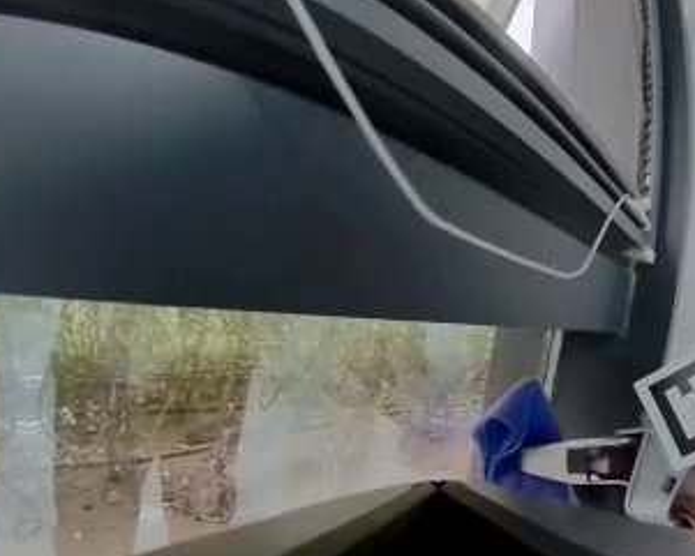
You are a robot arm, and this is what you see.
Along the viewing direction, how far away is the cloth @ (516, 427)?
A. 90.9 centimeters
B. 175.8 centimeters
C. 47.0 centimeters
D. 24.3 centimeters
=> D
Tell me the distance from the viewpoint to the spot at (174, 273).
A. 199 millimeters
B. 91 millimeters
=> B
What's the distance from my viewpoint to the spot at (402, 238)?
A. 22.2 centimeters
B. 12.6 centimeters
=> B
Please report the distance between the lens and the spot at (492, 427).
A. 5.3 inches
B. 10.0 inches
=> B
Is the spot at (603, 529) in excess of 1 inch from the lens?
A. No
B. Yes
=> B
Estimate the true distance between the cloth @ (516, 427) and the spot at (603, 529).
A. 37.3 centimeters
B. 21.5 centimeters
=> B
